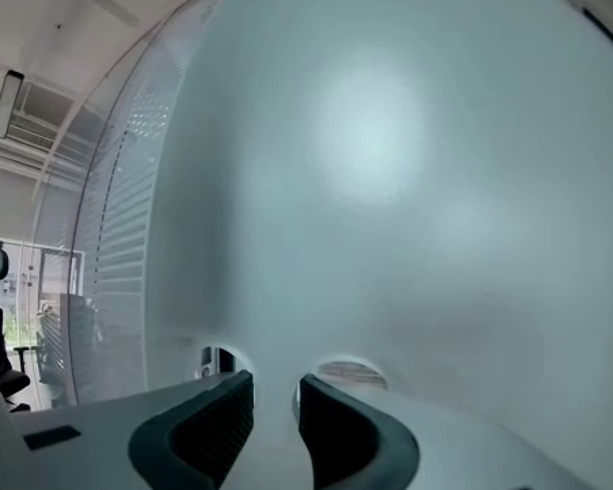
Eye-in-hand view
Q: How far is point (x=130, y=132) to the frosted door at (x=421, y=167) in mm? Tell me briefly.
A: Roughly 498 mm in a straight line.
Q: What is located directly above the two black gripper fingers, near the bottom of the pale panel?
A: Two rounded openings
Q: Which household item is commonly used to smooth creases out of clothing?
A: A clothes iron
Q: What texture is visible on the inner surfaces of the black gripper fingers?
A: The inner surfaces of the gripper fingers have a ridged texture.
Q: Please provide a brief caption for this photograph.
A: Robot gripper facing a pale, cloudy panel
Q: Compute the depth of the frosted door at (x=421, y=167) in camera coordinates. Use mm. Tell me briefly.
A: Maybe 181 mm.
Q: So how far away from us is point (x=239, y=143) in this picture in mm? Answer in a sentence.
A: The depth is 233 mm.
